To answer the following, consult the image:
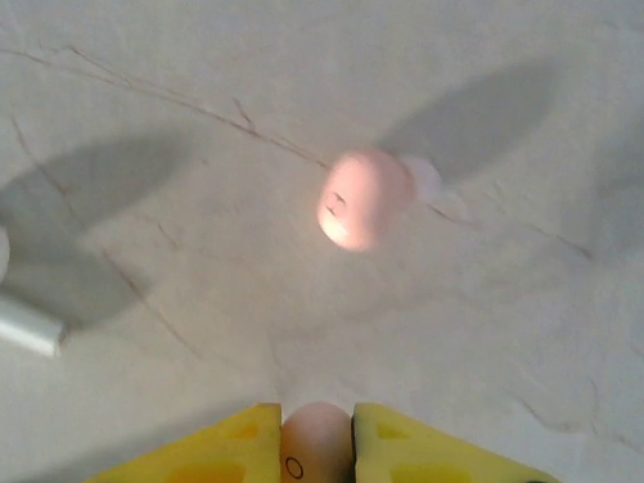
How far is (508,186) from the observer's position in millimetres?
126

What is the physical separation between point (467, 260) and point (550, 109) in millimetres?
42

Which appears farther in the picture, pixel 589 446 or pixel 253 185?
pixel 589 446

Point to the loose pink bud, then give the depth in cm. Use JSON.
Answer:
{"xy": [365, 198], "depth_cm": 10.2}

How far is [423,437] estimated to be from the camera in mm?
77

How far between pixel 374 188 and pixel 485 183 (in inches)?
1.46

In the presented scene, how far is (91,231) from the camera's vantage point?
101 millimetres

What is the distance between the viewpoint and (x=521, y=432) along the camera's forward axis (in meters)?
0.15

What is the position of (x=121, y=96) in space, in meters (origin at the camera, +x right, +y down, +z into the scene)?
(-0.039, -0.028, 0.097)

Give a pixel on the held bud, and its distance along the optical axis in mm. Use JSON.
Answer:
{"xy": [318, 469], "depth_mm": 86}

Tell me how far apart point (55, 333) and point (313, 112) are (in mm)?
70

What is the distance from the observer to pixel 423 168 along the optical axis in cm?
11.4

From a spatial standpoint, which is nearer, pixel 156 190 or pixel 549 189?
pixel 156 190

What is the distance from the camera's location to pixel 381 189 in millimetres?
102

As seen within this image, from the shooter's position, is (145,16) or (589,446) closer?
(145,16)

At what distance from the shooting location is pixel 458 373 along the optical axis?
0.14m

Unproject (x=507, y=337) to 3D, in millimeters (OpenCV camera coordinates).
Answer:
(50, 26, 138)

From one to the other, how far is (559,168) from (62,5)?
0.385ft

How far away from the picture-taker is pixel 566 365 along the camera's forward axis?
146 mm
